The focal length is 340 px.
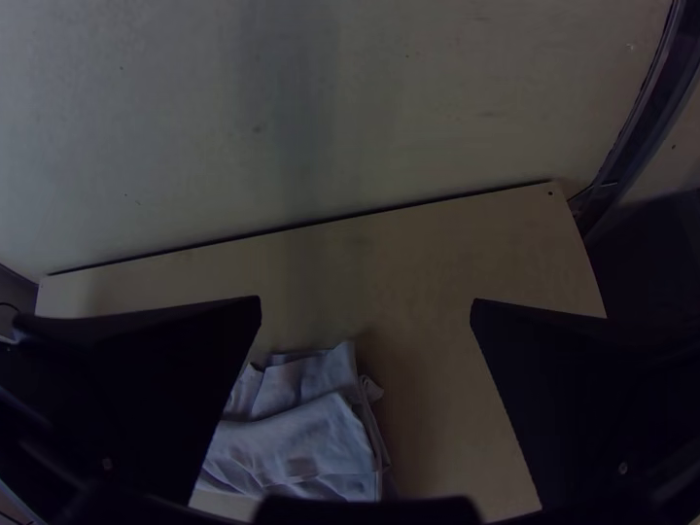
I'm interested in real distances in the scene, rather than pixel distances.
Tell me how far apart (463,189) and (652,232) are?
1.761 ft

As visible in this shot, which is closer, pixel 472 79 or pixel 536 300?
pixel 472 79

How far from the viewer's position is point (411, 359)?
15.42 inches

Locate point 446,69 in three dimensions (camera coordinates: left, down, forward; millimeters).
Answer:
(-93, -185, 273)

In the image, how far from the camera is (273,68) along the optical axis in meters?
0.27

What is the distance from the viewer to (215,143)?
1.138 ft

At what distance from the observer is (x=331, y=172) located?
16.11 inches

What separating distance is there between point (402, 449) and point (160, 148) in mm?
461

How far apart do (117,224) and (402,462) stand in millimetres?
565

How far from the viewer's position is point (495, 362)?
0.298ft

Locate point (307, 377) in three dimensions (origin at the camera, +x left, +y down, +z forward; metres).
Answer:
(0.053, 0.144, 0.397)

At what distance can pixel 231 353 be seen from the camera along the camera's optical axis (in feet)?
0.29

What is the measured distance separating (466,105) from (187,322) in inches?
13.65

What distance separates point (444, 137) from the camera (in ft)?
1.19

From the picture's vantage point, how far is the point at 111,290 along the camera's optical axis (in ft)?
1.72

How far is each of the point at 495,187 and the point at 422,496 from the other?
43.9cm

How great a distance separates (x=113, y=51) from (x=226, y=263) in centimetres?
35.0

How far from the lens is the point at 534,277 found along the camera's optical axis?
388 millimetres

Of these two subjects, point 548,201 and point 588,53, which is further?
point 548,201

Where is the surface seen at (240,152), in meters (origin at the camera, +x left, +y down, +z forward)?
(0.130, -0.127, 0.364)

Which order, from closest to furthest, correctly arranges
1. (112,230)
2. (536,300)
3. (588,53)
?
(588,53) → (536,300) → (112,230)

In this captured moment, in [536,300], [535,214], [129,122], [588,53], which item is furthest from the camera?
[535,214]

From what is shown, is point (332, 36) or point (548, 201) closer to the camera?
point (332, 36)
